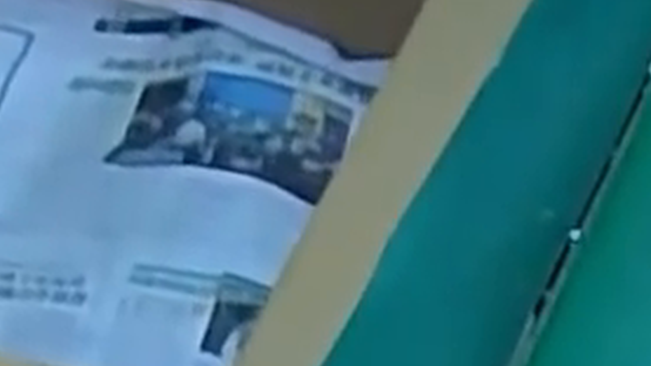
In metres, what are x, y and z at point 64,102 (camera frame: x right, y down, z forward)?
(-0.166, -0.052, 0.972)

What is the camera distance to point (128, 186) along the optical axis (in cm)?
89.1

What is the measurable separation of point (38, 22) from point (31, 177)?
0.510 ft

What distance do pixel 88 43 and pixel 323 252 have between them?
28.5cm

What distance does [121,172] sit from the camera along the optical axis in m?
0.90

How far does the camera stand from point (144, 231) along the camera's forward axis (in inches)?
33.48

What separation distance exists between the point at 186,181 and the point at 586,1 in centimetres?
41.6

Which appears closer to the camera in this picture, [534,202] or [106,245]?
[534,202]

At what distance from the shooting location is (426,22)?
901mm

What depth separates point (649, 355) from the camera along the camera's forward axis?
16.52 inches

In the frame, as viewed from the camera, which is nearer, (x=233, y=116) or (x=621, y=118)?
(x=621, y=118)

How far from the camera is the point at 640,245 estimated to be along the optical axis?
0.45 m

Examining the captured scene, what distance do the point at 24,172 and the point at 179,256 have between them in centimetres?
13.2

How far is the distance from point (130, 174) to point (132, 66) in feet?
0.38

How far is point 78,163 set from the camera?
91.7 cm

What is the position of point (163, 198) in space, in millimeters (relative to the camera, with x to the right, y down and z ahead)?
(-93, 9, 877)

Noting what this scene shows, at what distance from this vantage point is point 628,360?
0.42 meters

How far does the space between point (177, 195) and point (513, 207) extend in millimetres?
453

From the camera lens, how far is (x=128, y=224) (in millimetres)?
854

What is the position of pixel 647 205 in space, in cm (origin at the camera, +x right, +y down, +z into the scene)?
(10.1, 0.7, 46.0)
